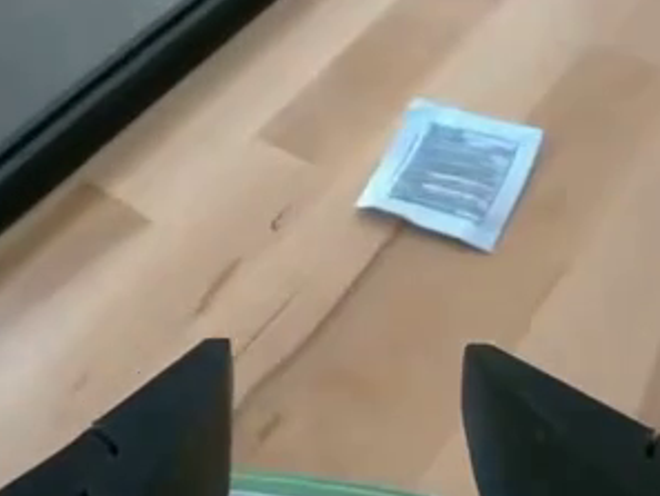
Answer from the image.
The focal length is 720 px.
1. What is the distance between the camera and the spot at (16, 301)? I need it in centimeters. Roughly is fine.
25 cm.
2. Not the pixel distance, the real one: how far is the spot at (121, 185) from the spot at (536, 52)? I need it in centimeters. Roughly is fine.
18 cm.
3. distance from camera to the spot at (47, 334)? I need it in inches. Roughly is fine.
10 in.
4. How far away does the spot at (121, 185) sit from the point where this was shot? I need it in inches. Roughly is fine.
11 in.
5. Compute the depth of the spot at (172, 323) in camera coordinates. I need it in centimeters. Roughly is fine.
24 cm.
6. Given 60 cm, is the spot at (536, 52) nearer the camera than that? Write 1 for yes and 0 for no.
1
